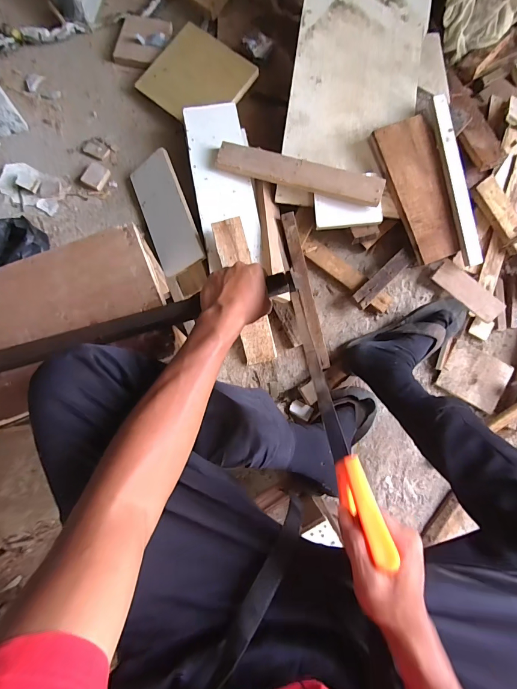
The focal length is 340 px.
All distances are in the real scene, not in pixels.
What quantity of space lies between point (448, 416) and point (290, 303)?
1.146 feet

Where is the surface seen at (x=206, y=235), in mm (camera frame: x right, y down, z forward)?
(-107, -224, 698)

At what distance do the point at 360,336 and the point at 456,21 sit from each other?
732 mm

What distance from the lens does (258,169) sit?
27.24 inches

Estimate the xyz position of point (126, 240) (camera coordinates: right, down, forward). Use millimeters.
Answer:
(-201, -159, 515)

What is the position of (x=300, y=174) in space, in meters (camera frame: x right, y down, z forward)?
(0.085, -0.343, 0.680)

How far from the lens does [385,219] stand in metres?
0.73

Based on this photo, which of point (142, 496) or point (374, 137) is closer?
point (142, 496)

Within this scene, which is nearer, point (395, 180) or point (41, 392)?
point (41, 392)

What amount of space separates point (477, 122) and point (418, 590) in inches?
34.17

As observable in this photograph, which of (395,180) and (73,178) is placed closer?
(395,180)

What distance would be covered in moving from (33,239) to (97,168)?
0.719ft

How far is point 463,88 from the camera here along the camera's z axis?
766mm

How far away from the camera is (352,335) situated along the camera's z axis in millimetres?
727

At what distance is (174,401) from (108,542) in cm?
13.2

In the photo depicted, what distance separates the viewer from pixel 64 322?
0.50 meters

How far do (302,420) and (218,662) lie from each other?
1.438 ft

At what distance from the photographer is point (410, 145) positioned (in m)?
0.68

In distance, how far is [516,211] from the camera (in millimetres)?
726

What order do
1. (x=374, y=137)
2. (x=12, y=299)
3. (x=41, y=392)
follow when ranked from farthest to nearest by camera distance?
(x=374, y=137)
(x=12, y=299)
(x=41, y=392)

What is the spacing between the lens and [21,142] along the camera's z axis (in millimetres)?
782

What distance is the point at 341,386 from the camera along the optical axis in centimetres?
73.2

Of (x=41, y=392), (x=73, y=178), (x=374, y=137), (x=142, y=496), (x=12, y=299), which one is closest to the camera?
(x=142, y=496)
